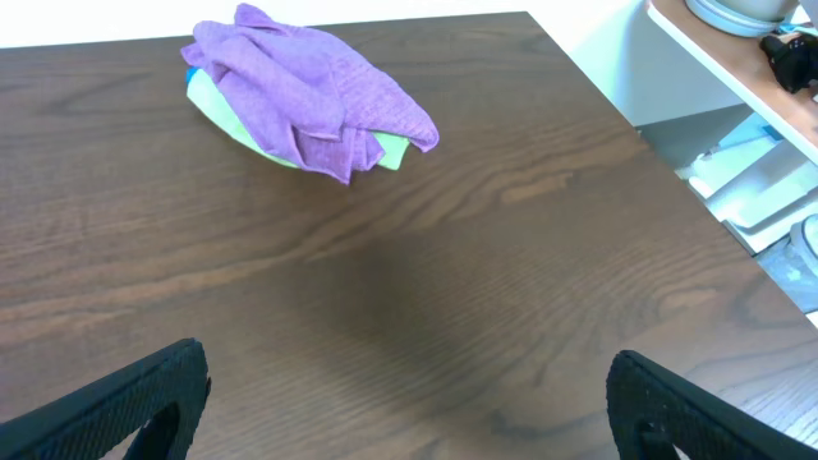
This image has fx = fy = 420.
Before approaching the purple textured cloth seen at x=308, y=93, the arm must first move 0.088 meters to the left and 0.027 meters up.
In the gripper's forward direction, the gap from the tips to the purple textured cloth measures 0.313 meters.
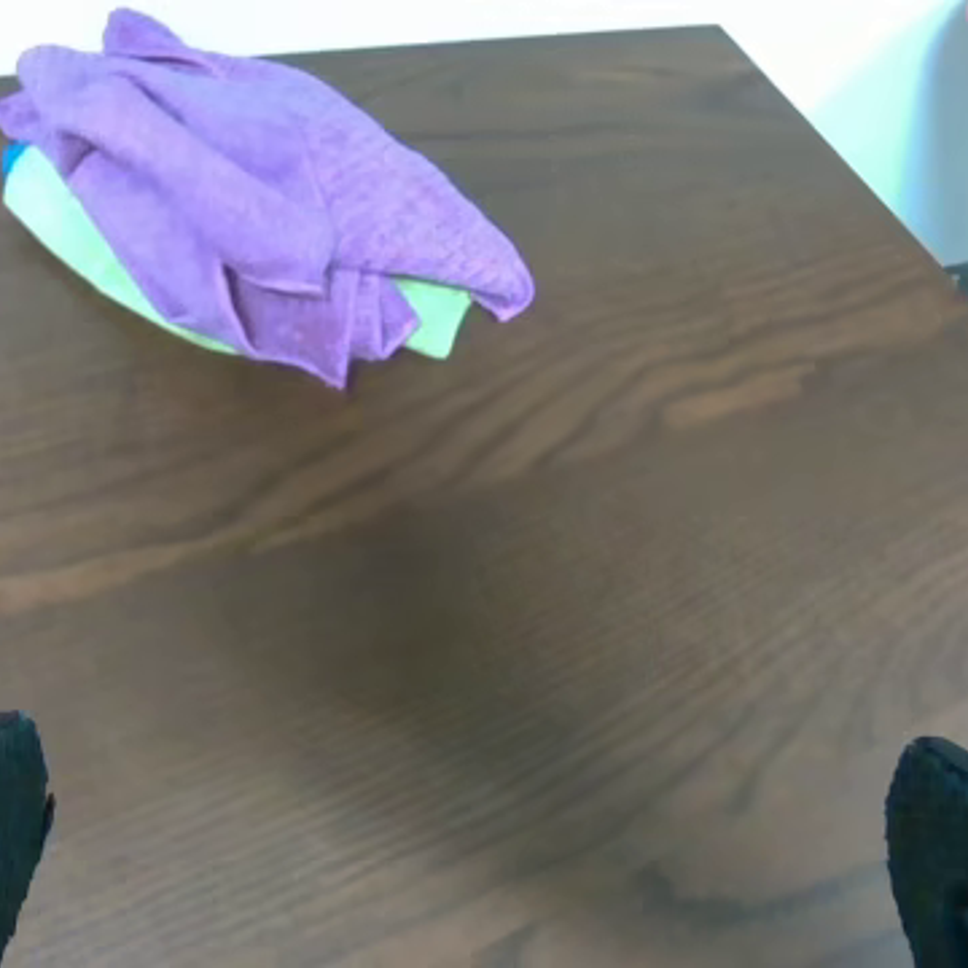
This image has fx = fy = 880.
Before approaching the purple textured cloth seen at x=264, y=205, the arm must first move 0.087 meters to the left and 0.023 meters up.
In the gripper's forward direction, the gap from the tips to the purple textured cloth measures 0.314 meters.
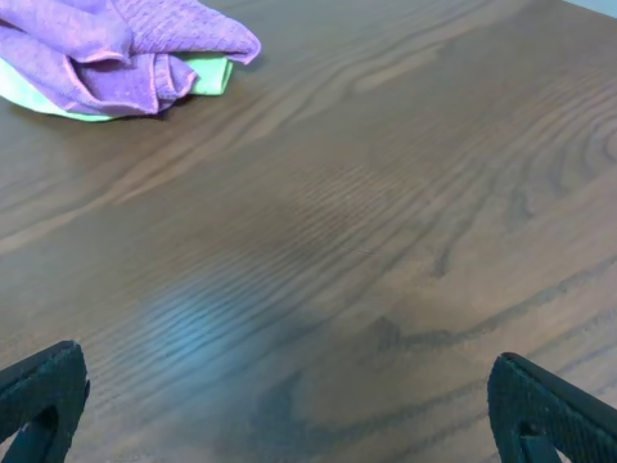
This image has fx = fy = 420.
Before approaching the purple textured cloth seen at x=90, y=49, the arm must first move 0.151 meters to the left and 0.065 meters up.
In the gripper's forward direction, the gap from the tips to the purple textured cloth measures 0.271 meters.
